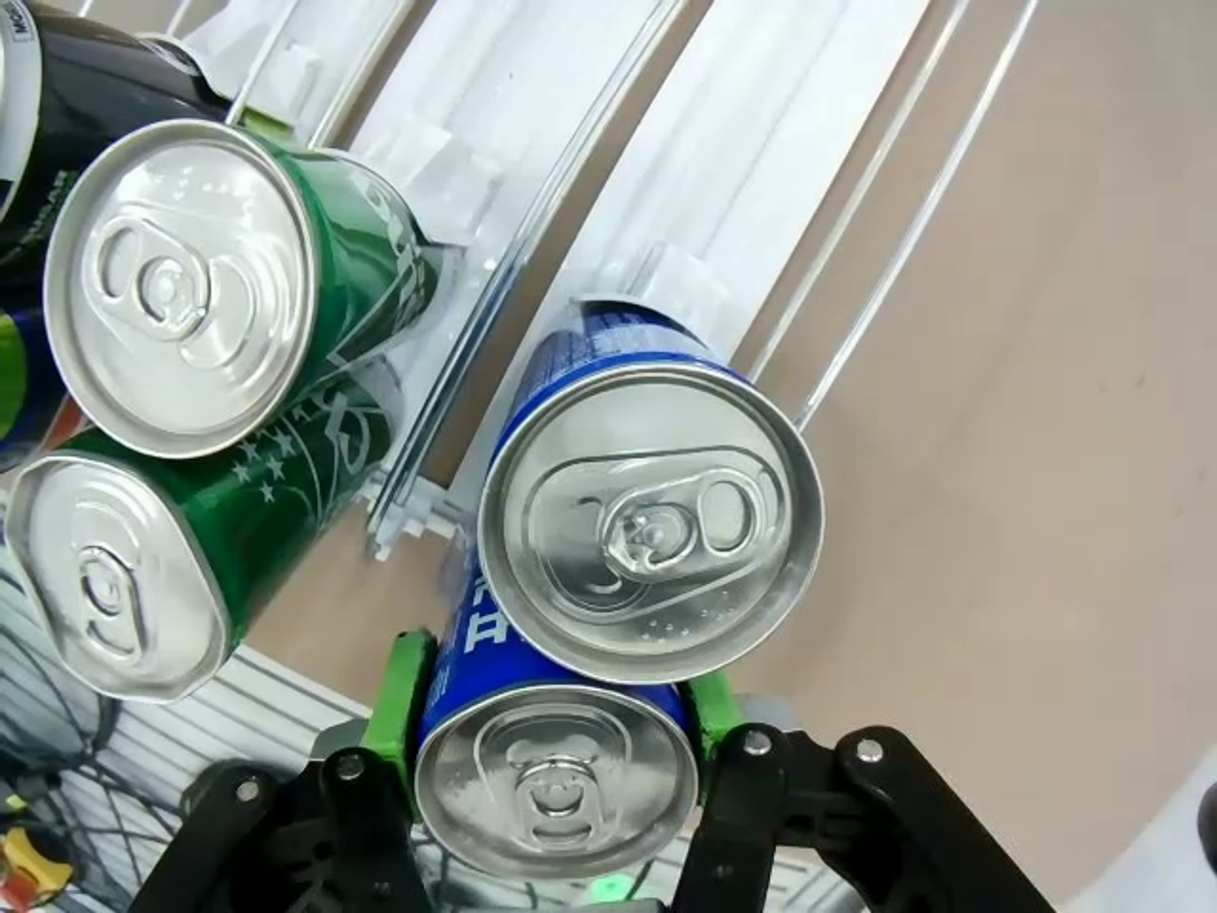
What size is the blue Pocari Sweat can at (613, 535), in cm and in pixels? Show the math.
Actual size ≈ 4.9 cm
Opposite edges: (526, 638), (746, 381)
Apparent size = √((746 − 526)² + (638 − 381)²) = 338 px
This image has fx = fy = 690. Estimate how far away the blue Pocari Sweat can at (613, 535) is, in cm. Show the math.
Distance = focal length × actual size / apparent size = 690 × 4.9 / 338 = 10.0 cm
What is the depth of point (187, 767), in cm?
45.8
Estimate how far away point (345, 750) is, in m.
0.10
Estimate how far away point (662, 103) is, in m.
0.20
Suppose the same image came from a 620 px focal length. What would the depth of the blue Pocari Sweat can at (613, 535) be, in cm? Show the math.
Distance = focal length × actual size / apparent size = 620 × 4.9 / 338 = 9.0 cm
